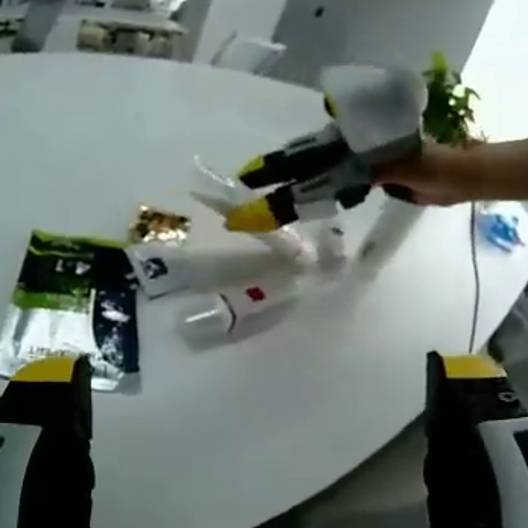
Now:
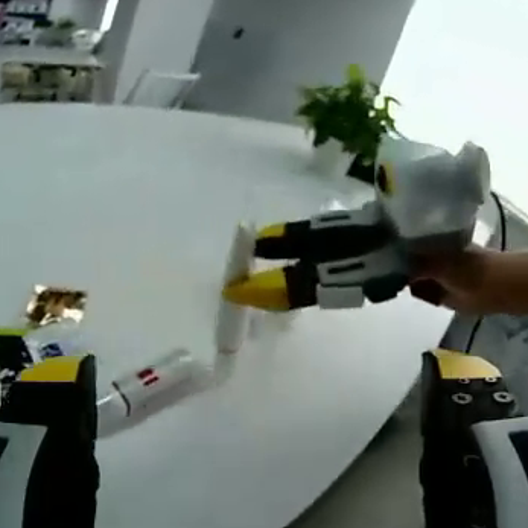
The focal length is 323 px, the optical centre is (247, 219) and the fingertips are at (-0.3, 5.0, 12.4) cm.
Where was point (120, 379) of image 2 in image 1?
[229, 293]
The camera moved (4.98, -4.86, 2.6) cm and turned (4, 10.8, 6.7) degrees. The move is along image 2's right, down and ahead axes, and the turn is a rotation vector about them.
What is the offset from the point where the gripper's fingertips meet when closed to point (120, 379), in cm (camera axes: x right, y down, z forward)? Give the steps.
Same point in image 1: (229, 293)
Lens distortion: too large to triangulate
Depth by eye ≈ 23.2 cm
Right of the camera ≈ -10.7 cm
Down from the camera ≈ 13.4 cm
From the fingertips = (right, down, depth) - fingertips = (-10.7, 13.4, 23.2) - (-0.3, 5.0, 12.4) = (-10.4, 8.4, 10.8) cm
Between the fingers? no
